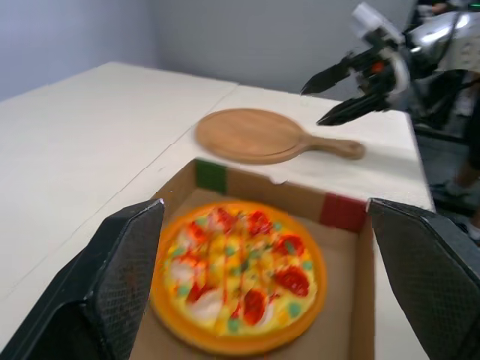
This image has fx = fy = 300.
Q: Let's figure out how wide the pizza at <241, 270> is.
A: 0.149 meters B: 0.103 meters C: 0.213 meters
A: A: 0.149 meters
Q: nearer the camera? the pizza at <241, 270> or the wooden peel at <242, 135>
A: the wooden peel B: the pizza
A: B: the pizza
